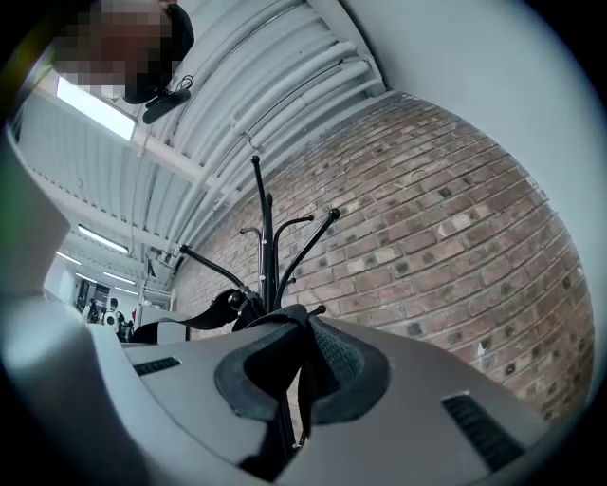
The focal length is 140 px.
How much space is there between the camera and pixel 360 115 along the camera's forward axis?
2.499 feet

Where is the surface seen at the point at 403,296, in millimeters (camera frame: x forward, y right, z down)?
(350, 280, 152)

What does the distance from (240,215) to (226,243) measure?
0.28m

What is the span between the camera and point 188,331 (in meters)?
1.18

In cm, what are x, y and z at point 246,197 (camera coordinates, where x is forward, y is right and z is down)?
(130.4, -58.3, -44.7)

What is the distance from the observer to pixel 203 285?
123.8 cm

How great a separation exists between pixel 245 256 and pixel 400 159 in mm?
1008

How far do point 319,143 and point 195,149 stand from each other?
4.254ft

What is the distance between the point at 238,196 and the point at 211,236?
673 millimetres

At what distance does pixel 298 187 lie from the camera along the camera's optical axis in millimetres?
831

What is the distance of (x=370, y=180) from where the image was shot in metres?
0.55

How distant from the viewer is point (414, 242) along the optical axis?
37.9 centimetres

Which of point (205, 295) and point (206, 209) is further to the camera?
point (206, 209)

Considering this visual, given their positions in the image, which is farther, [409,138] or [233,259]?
[233,259]

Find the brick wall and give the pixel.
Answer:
(446, 228)

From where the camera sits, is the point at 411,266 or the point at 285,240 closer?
the point at 411,266

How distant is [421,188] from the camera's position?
41.0 centimetres

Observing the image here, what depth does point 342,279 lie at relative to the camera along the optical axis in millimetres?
480
